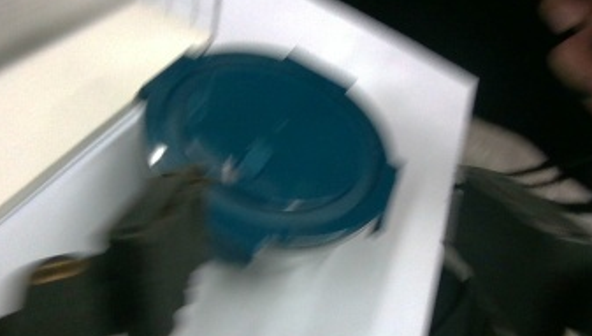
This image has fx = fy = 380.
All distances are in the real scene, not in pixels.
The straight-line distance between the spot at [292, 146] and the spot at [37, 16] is twenty-three centimetres.
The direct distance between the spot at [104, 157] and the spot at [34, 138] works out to four centimetres.
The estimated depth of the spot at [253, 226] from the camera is eighteen centimetres.
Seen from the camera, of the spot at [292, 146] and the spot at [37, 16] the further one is the spot at [37, 16].
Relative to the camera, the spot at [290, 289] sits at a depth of twenty-three centimetres.
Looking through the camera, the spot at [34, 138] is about twenty-three centimetres away.
